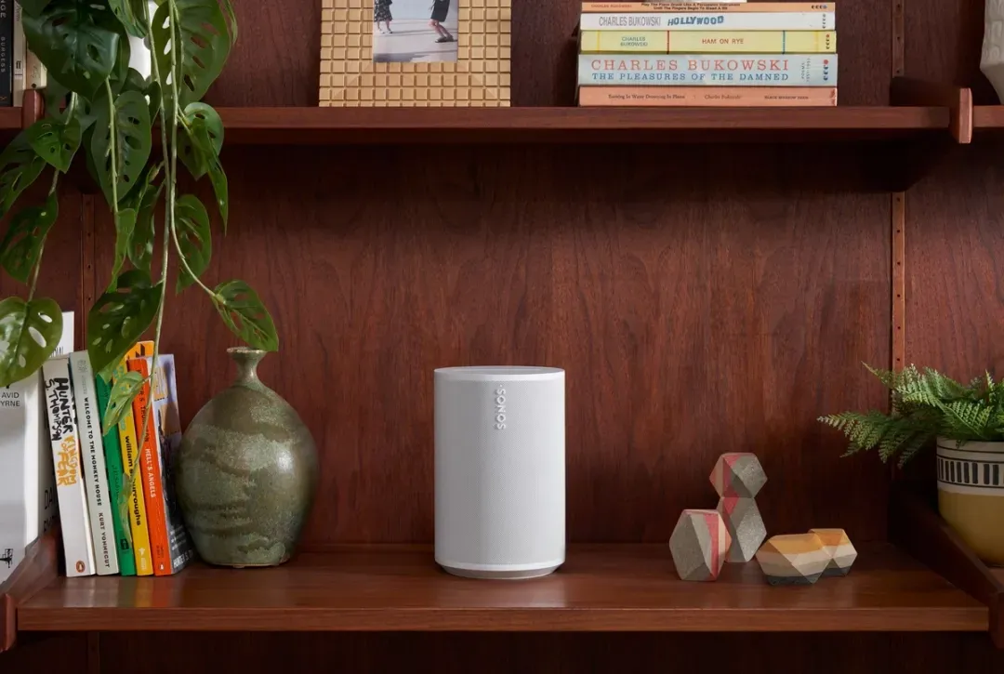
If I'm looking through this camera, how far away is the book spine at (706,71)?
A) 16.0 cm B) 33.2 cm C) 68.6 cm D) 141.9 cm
D
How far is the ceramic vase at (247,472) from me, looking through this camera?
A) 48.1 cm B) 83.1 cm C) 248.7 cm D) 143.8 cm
D
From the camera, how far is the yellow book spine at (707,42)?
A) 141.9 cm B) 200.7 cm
A
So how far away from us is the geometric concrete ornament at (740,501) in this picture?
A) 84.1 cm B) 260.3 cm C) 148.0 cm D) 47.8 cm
C
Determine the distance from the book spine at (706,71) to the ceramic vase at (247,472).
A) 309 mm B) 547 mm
B
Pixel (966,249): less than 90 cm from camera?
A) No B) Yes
A
